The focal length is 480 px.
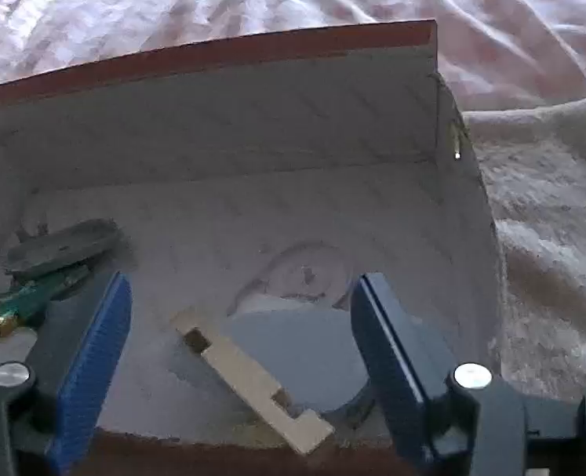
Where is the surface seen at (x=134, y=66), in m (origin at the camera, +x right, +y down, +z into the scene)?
(-0.081, -0.087, 0.225)

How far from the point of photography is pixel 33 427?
0.224ft

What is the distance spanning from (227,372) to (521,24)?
0.33 meters

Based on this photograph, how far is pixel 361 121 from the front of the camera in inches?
9.47

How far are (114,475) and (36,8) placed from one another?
0.76 metres

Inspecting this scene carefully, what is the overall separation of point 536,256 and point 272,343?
13.0 cm

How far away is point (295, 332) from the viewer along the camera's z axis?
172 mm

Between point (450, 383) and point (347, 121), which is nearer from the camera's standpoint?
point (450, 383)

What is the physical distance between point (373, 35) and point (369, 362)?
150mm

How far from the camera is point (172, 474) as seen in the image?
178 mm

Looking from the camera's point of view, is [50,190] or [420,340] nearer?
[420,340]

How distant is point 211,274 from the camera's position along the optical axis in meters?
0.24

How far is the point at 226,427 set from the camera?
188 millimetres

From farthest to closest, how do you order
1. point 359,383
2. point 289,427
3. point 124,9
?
1. point 124,9
2. point 359,383
3. point 289,427

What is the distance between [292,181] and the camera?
0.887 feet

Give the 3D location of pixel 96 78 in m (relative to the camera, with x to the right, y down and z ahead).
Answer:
(-0.106, -0.084, 0.233)

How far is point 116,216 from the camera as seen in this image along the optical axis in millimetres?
281
